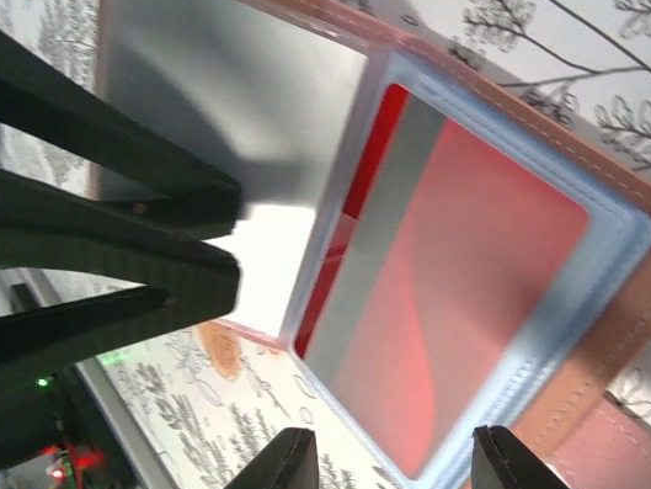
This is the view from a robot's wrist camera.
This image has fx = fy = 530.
farther from camera (the spot at (371, 483) vs the spot at (220, 357)): the spot at (220, 357)
farther from viewpoint the spot at (646, 472) vs the spot at (195, 339): the spot at (195, 339)
the spot at (195, 339) → the spot at (55, 58) length: 17.3 centimetres
camera proximity the spot at (32, 0) vs the spot at (63, 461): the spot at (32, 0)
the spot at (55, 58) distance from viewpoint: 30.1 centimetres
the spot at (646, 472) to the spot at (63, 461) straight line: 40.5 centimetres
